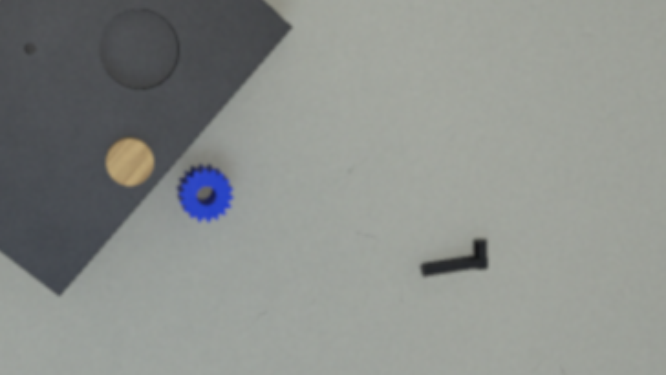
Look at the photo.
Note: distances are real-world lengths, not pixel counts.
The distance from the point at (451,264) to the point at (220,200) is 13 centimeters.
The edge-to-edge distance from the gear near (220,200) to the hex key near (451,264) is 11 centimeters.
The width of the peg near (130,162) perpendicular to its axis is 2 centimeters.
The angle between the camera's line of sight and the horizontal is 72°.
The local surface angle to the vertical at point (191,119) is 90°.
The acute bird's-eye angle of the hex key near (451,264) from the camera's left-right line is 5°.
